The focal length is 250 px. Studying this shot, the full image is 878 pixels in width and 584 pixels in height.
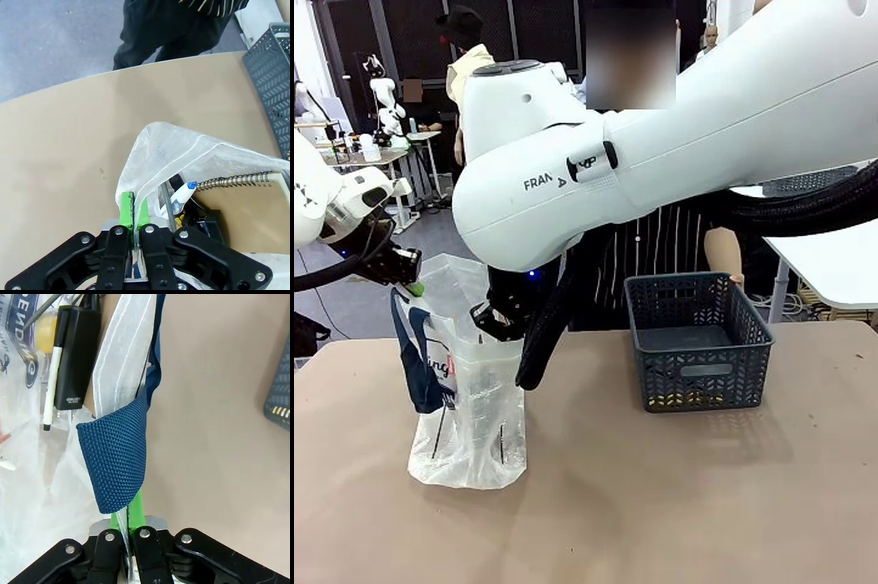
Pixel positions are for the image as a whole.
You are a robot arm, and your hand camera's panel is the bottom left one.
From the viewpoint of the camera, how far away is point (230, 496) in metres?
0.38

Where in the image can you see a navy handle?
[114, 459]

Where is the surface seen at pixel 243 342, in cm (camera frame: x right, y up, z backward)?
(14.7, 14.9, -33.9)

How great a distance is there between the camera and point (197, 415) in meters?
0.36

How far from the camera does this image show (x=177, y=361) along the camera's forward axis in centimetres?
34.6

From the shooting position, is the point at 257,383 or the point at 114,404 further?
the point at 257,383

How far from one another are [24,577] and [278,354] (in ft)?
1.35

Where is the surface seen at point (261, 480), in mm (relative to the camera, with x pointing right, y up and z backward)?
(192, -68, -375)

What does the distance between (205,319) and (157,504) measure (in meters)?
0.29

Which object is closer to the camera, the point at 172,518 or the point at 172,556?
the point at 172,556

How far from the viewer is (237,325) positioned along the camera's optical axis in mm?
334

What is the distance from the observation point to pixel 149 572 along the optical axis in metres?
0.08

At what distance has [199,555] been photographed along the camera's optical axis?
3.50 inches

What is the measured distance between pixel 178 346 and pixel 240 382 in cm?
10.7

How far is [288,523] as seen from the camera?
390mm

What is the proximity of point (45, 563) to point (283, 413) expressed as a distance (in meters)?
0.30

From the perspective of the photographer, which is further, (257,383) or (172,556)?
(257,383)

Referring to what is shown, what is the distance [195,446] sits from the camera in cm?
36.7
